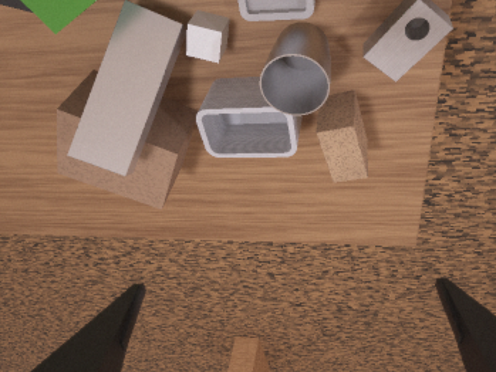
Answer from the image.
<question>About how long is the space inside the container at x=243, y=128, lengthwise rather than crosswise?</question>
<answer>9 centimetres.</answer>
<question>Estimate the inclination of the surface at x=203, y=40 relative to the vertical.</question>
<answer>90°.</answer>
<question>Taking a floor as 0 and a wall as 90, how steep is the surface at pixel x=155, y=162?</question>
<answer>0°.</answer>
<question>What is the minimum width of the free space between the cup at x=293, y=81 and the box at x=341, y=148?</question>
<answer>3 centimetres.</answer>
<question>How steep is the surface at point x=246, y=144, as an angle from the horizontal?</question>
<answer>90°.</answer>
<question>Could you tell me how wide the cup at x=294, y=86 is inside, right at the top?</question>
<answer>6 centimetres.</answer>
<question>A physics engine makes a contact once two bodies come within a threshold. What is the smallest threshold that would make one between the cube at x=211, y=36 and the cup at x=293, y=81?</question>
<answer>5 centimetres.</answer>
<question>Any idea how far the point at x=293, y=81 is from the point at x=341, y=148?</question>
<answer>8 centimetres.</answer>
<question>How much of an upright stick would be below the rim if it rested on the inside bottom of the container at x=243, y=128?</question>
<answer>5 centimetres.</answer>
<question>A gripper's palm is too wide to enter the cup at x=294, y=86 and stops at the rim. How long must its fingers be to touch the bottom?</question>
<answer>7 centimetres.</answer>
